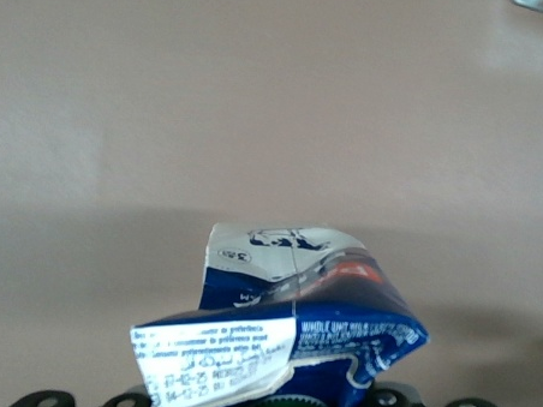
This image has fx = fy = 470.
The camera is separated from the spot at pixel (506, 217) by 45.5 cm.
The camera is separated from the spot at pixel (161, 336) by 9.8 cm.
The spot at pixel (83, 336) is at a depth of 43.9 cm.
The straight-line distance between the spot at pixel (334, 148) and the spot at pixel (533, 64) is 22.6 cm.
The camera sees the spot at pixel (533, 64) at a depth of 45.0 cm.
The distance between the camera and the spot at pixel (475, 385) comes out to 46.1 cm.
